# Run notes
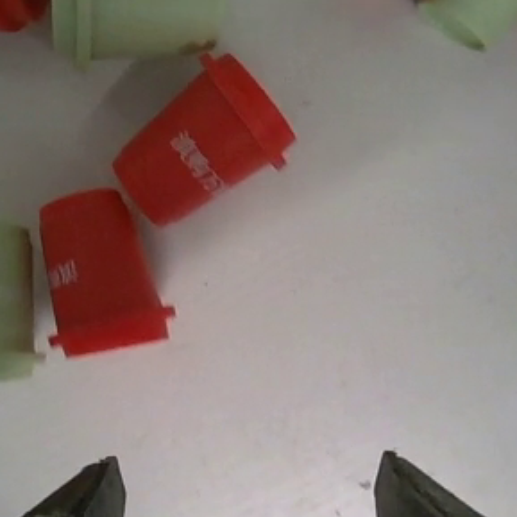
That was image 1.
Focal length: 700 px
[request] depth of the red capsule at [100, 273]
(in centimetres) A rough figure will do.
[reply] 18 cm
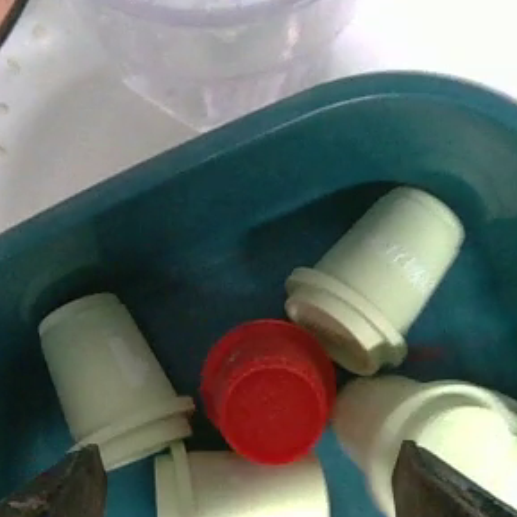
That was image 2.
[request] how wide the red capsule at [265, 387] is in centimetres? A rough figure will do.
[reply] 3 cm
